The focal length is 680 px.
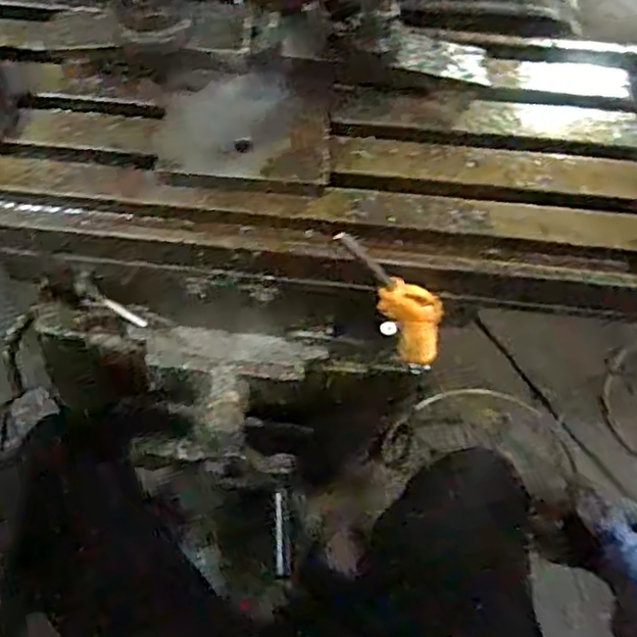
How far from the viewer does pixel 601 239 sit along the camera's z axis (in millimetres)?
548

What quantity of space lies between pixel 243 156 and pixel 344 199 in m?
0.084

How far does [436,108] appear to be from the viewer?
579 millimetres

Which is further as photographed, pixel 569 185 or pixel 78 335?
pixel 78 335

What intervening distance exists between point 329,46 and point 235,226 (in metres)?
0.158

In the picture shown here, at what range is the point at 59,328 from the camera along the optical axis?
67.3 centimetres

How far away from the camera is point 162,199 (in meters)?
0.513

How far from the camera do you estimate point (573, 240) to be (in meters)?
0.545

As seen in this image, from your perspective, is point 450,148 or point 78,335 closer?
point 450,148

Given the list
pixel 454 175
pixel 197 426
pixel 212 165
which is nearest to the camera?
pixel 212 165

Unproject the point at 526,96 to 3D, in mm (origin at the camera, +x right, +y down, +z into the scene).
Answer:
(176, -198, 622)

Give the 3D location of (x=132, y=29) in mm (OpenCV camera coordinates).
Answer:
(-146, -228, 493)

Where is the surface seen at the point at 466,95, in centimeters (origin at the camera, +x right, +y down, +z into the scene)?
(12.0, -19.2, 59.1)

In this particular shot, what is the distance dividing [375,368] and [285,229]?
198 mm

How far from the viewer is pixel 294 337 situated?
2.147 feet

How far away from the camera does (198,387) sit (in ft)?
2.077

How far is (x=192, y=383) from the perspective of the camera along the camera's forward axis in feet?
2.082

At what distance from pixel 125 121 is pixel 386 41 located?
0.718 feet

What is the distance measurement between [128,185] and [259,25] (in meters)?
0.164

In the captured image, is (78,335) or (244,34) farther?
(78,335)

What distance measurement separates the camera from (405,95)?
57.5cm

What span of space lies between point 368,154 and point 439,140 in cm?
6.5

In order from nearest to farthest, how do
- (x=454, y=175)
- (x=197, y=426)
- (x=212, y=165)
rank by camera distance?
(x=212, y=165) < (x=454, y=175) < (x=197, y=426)
